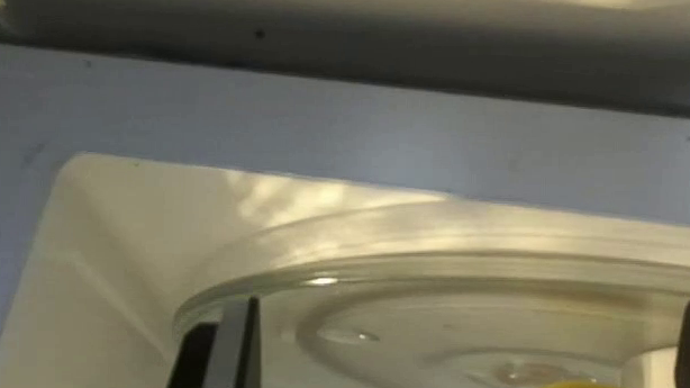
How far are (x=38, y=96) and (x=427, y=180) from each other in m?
0.096

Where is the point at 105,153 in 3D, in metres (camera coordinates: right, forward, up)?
(-0.056, 0.179, 0.009)

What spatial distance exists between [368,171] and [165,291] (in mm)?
110

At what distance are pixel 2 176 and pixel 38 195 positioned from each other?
0.010 meters

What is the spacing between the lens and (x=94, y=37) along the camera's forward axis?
210 mm

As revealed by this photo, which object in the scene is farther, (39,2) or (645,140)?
(39,2)

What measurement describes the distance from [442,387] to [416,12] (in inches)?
7.14

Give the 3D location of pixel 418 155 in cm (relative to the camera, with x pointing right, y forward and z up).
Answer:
(1.7, 17.7, 0.9)

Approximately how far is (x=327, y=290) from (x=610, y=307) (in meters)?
0.079

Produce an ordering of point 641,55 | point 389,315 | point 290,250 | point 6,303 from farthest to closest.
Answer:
point 389,315, point 290,250, point 641,55, point 6,303

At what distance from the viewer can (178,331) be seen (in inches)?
9.75

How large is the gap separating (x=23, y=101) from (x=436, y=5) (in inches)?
3.99

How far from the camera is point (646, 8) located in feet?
0.561

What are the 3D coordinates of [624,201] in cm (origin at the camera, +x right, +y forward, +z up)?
(6.1, 17.1, -0.2)

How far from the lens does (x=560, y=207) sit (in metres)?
0.171

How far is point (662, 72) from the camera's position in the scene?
190 mm

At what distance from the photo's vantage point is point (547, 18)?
0.584 ft

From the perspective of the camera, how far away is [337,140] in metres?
0.179

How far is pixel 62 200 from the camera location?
180mm

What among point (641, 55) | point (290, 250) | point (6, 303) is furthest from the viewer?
point (290, 250)

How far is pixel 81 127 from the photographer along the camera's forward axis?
0.597 ft

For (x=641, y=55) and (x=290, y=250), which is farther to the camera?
(x=290, y=250)
